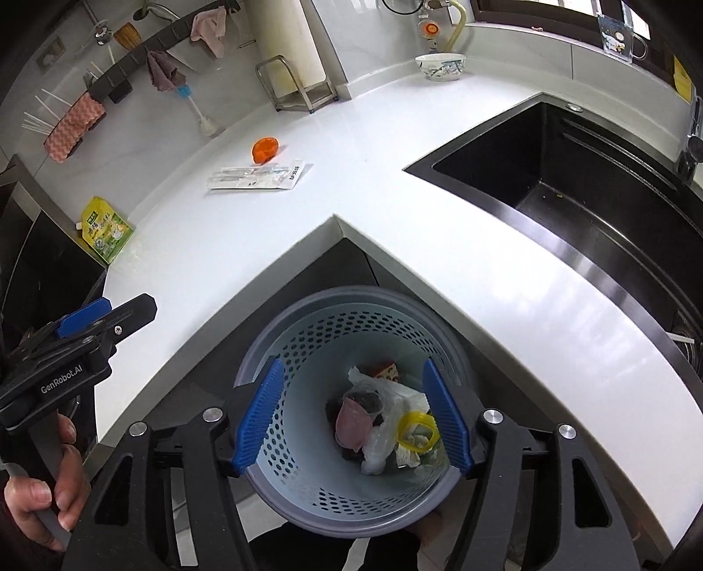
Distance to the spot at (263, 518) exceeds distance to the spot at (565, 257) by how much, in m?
The spot at (263, 518) sits 0.617m further back.
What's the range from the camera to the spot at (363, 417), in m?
Roughly 0.434m from the viewpoint.
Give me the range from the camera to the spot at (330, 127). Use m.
About 0.416m from the camera.
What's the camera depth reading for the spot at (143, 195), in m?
0.544m.
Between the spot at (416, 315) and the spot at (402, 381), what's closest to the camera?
The spot at (416, 315).
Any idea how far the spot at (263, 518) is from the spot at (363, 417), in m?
I'd say 0.863m.
